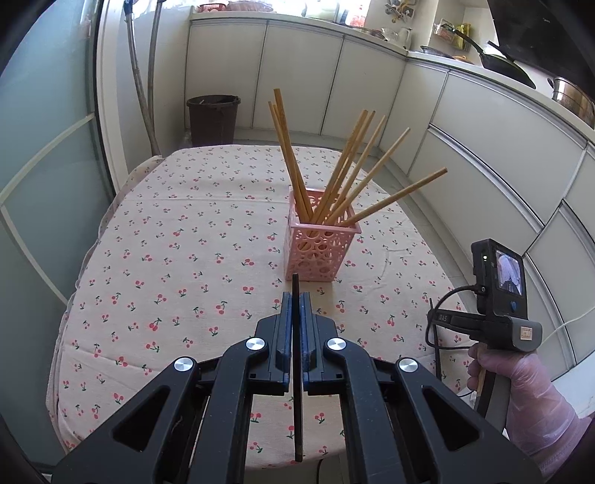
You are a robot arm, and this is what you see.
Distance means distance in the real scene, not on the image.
Straight-line distance, the spot at pixel 278,188 to the spot at pixel 267,165: ninety-four millimetres.
Straight-line distance, the spot at pixel 382,293 to the spot at pixel 290,279: one hundred thirty-five millimetres.
Straight-line distance, the spot at pixel 412,124 to the spot at pixel 277,207: one thousand thirty-five millimetres.
The spot at pixel 278,188 has a depth from the camera of four hundred forty-five millimetres.
Depth comparison of the spot at pixel 267,165 and the spot at pixel 382,293: the farther is the spot at pixel 267,165.
The spot at pixel 412,124 appears at a camera distance of nine hundred eighty-seven millimetres.
